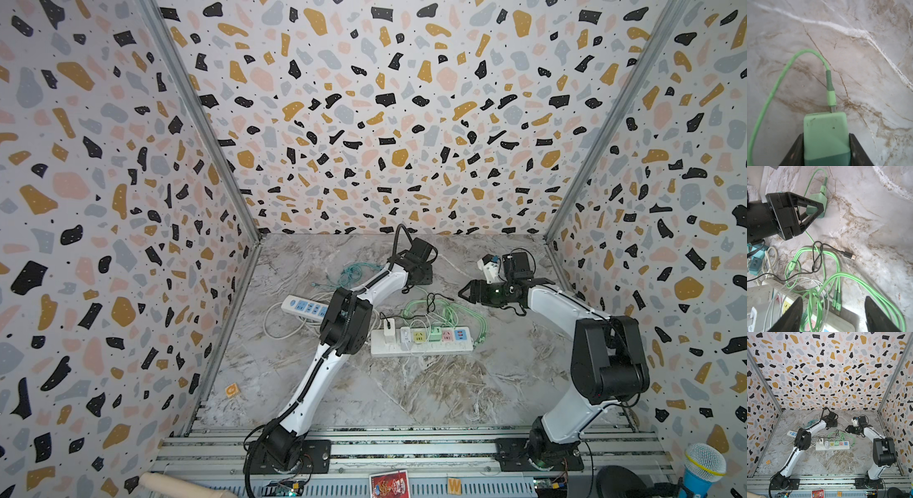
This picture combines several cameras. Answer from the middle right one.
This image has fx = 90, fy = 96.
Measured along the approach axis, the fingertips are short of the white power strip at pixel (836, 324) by 27 mm.
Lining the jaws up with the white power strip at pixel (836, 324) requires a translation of 5 mm to the right and 94 mm down.
